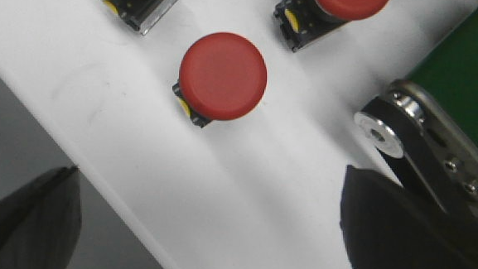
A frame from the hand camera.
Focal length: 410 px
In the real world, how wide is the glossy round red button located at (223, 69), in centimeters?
3.8 centimeters
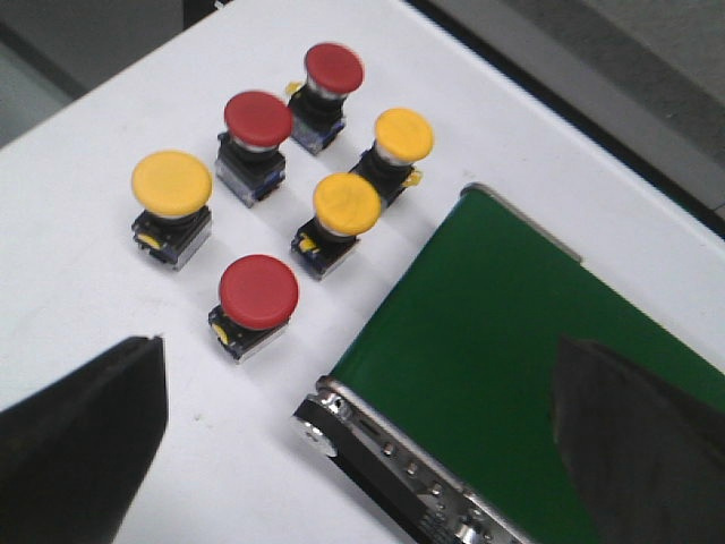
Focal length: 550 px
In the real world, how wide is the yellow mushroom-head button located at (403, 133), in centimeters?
3.6 centimeters
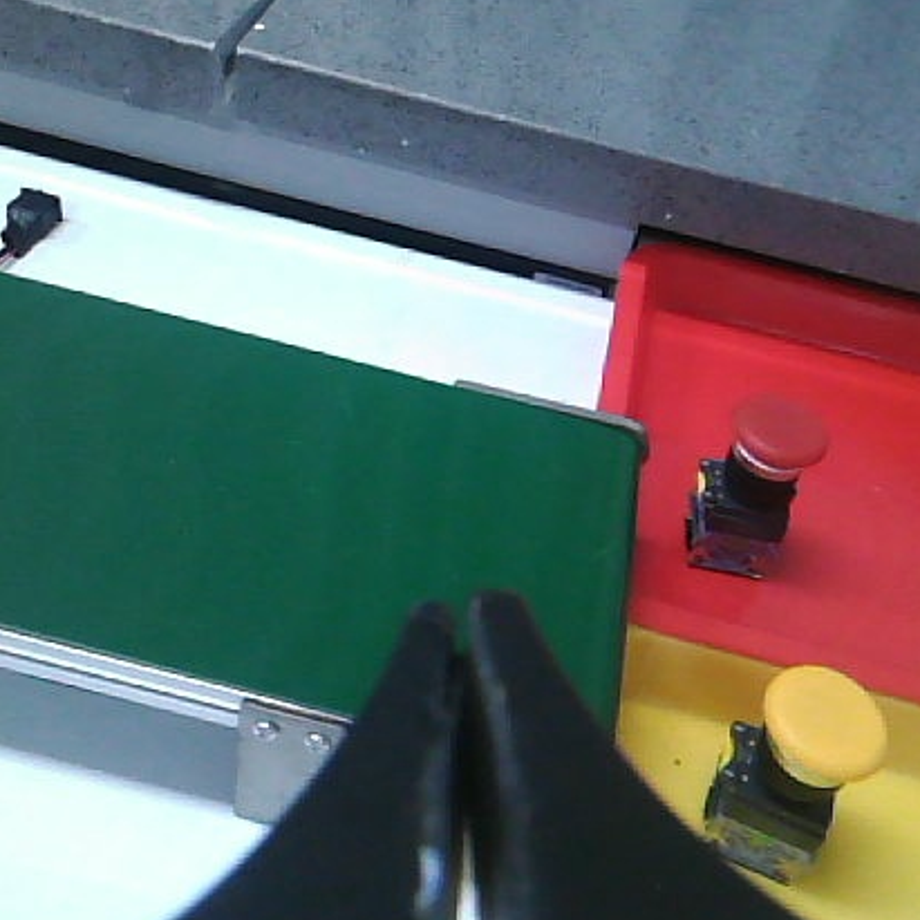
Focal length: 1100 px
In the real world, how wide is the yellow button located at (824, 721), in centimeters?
3.6 centimeters
